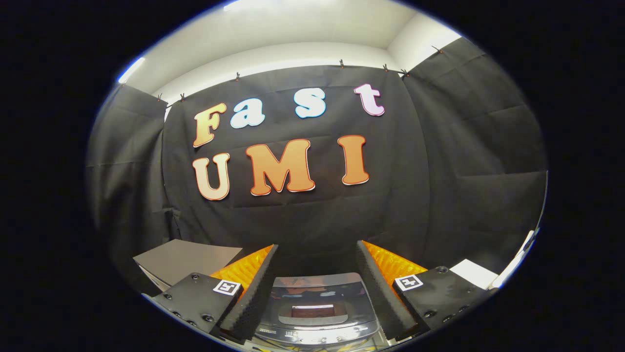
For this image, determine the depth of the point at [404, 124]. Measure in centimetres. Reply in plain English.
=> That's 90.5 centimeters.
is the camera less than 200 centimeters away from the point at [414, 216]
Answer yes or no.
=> Yes
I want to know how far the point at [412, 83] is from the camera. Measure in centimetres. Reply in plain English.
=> Approximately 84.6 centimeters.
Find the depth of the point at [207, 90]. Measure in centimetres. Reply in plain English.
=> I'd say 89.1 centimeters.
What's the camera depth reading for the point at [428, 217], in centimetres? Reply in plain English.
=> Roughly 92.2 centimeters from the viewpoint.
